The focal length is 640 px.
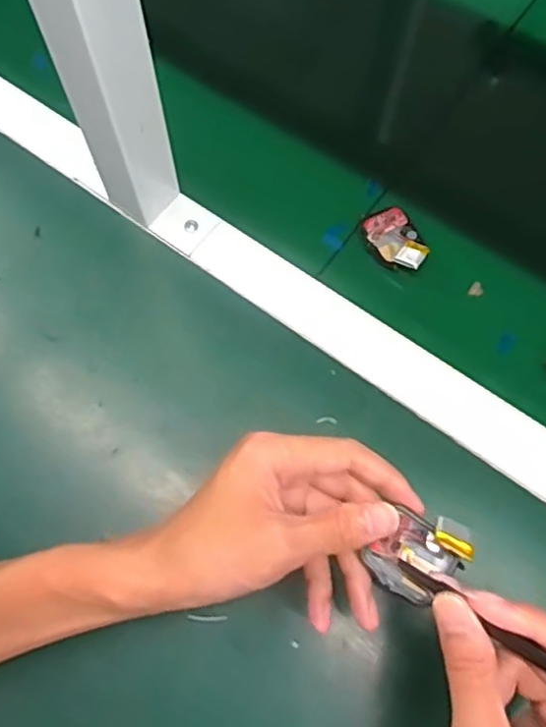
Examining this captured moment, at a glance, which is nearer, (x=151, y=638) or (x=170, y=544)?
(x=170, y=544)

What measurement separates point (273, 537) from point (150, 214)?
0.254 meters

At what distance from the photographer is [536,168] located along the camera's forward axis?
1068 mm

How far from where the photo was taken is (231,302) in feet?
1.471

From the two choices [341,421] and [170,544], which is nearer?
[170,544]

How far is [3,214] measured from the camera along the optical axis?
0.465 metres

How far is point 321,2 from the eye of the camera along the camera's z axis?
630mm

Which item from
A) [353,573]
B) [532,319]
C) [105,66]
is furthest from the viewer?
[532,319]

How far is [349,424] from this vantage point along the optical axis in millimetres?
429

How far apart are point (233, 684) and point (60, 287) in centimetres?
27.9

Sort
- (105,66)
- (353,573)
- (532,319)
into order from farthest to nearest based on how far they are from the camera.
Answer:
(532,319) > (353,573) > (105,66)

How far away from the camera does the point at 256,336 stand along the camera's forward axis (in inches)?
17.49

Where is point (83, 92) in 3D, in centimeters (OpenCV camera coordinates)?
(-10.6, -15.2, 33.5)

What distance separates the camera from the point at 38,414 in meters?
0.433

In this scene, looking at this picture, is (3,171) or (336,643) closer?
(336,643)

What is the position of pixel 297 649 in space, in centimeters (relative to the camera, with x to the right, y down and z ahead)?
(1.3, 16.2, 39.4)

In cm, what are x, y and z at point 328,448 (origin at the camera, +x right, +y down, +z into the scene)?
(2.8, 4.2, 34.2)

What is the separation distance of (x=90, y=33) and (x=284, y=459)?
9.22 inches

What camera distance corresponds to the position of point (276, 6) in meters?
0.616

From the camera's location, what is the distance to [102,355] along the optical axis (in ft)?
1.450

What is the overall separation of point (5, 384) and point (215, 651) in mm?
220

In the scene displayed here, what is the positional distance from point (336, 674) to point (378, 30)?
2.085 feet

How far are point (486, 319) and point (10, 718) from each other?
379 millimetres
